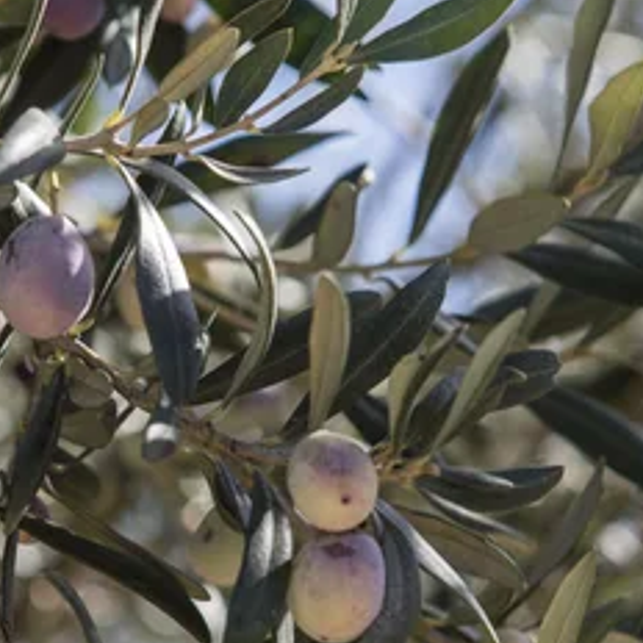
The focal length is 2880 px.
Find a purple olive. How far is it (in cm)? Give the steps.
Pixel: (45, 275)
Endpoints: (40, 339), (51, 214)
Span in the image = sqrt((51 - 40)**2 + (339 - 214)**2) = 125 px
Physical span ~ 2.2 cm
Distance = focal length * physical span / span in the image = 2880 * 2.2 / 125 = 50.7 cm
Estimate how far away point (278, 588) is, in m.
0.508
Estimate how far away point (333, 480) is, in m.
0.502
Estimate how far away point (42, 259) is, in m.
0.503
